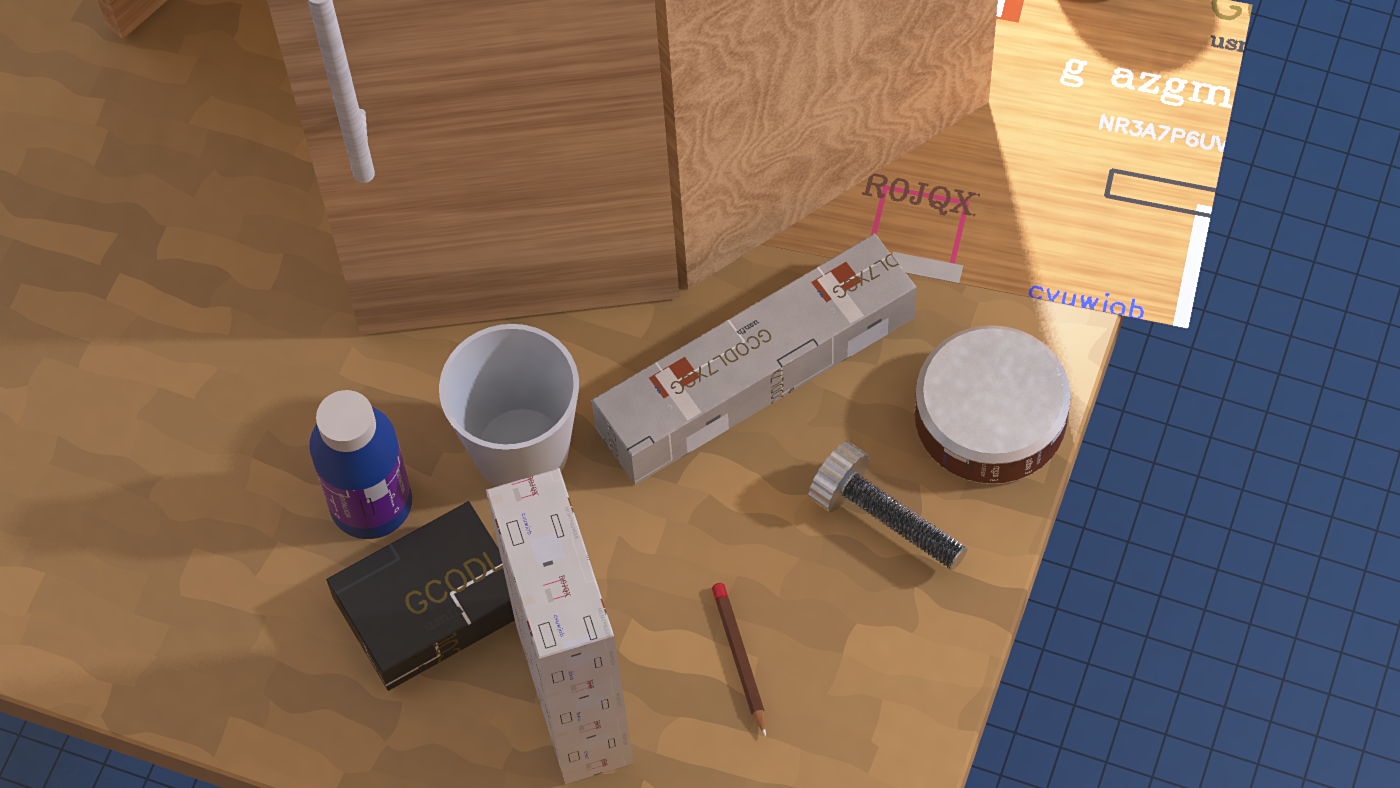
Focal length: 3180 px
(1) How far is the spot at pixel 545,557 from me, looking through this camera? Tell me briefly.
Solution: Depth: 5 ft.
(2) how much farther is the spot at pixel 1215,650 compared to the box at pixel 425,595
Tell me briefly.
Solution: Around 3 ft deeper.
(3) What is the direct line distance between the box at pixel 425,595 and the can at pixel 992,404? Tell me briefly.
Solution: I'd say 1 ft.
(4) quick q: the can at pixel 992,404 under 10 ft from the cam? (yes/no)
Solution: yes
(5) Estimate depth: the bottle at pixel 360,466. Tell me briefly.
Solution: It's 6 ft away.
(6) depth of the spot at pixel 143,585
Tell me briefly.
Solution: About 6 ft.
(7) I'm wondering how far the spot at pixel 798,78 is from the bottle at pixel 360,466. Tell me briefly.
Solution: approx 1 ft
(8) Looking at this photo, what's the depth of the spot at pixel 798,78? Tell me briefly.
Solution: 6 ft, roughly.
